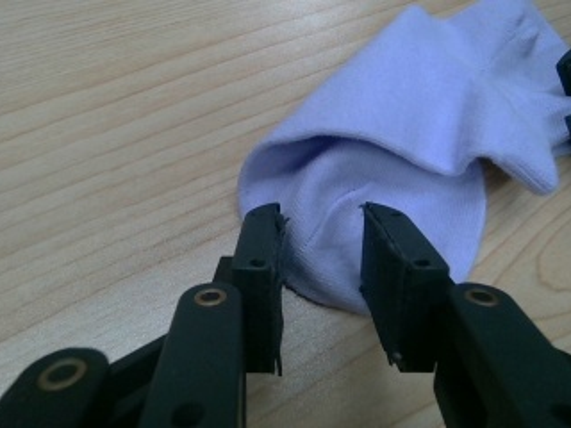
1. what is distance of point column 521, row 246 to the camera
12.1 centimetres, roughly.
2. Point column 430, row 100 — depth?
The depth is 12.6 centimetres.
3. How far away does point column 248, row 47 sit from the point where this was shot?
Its depth is about 15.1 centimetres.
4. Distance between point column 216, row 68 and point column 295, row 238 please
Straight line: 8.6 centimetres.
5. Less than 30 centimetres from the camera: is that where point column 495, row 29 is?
Yes.
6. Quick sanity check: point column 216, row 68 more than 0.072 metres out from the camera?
Yes.
